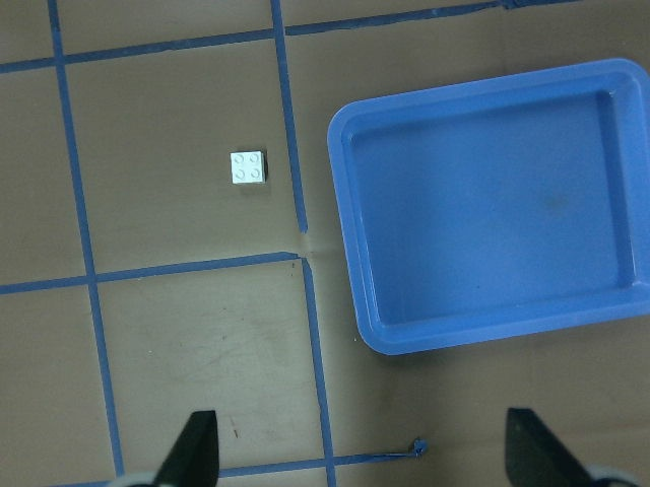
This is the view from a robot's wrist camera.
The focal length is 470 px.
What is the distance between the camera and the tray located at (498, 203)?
20.1 inches.
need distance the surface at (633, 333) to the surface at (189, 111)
21.4 inches.
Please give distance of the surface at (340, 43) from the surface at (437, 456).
18.4 inches.
